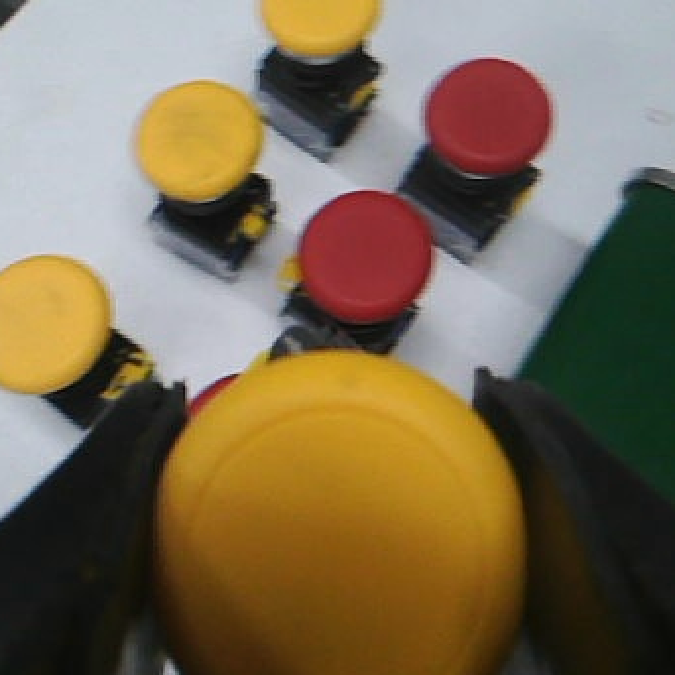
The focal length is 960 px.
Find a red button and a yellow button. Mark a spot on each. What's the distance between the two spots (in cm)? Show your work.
Red button: pixel (489, 109), depth ~ 28.0 cm
Yellow button: pixel (42, 317), depth ~ 26.0 cm
Offset in the image plane ~ 13.7 cm
Depth offset = 28.0 - 26.0 = 2.0 cm
Straight-line distance = sqrt(offset in the image plane**2 + depth offset**2) = sqrt(13.7**2 + 2.0**2) = 13.8 cm
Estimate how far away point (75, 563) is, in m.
0.077
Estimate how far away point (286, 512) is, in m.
0.096
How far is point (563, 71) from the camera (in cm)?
37.1
